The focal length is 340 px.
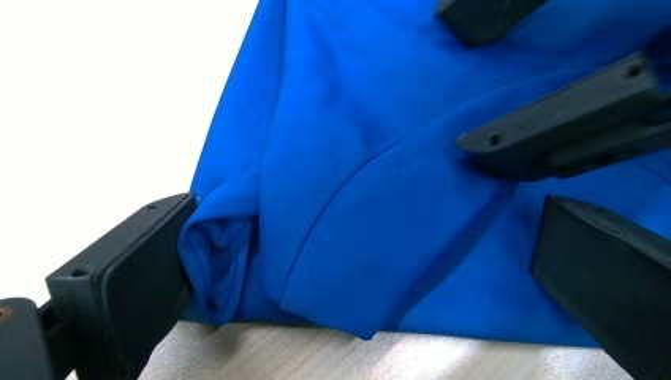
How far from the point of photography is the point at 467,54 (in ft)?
0.360

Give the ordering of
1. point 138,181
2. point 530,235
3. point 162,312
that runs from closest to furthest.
1. point 162,312
2. point 530,235
3. point 138,181

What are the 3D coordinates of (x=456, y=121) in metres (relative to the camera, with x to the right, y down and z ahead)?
(0.034, -0.019, 0.096)

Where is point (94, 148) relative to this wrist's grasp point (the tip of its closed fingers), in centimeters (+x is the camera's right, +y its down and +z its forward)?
(-9.2, -2.2, 0.3)

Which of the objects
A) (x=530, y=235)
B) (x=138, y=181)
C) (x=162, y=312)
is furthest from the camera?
(x=138, y=181)

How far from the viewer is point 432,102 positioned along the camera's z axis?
4.03 inches

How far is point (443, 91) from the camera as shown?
0.104 m

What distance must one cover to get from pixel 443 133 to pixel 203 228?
67 mm

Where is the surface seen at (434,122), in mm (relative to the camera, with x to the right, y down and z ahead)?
(28, -19, 97)

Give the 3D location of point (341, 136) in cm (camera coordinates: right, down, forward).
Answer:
(0.1, -1.4, 9.3)

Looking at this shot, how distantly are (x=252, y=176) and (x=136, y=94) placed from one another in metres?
0.076

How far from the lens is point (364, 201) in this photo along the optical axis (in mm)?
87

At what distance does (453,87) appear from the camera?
0.342 ft

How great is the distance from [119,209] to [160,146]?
25 mm

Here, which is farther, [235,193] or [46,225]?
[46,225]

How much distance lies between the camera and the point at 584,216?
0.071 meters

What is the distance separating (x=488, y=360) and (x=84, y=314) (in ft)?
0.273

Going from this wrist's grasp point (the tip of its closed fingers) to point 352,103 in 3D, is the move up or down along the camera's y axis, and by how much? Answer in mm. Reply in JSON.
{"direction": "up", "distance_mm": 33}

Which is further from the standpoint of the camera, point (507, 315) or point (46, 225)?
point (46, 225)

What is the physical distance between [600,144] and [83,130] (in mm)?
152

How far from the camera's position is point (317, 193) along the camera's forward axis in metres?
0.085

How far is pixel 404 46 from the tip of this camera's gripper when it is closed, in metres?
0.057

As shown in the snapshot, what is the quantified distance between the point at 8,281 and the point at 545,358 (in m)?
0.144

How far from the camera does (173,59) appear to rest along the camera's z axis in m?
0.136

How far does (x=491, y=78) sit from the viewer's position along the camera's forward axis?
4.15 inches

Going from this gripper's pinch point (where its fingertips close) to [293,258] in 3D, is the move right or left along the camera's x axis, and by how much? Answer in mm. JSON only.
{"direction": "left", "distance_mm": 19}

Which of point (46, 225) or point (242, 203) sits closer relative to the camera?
point (242, 203)
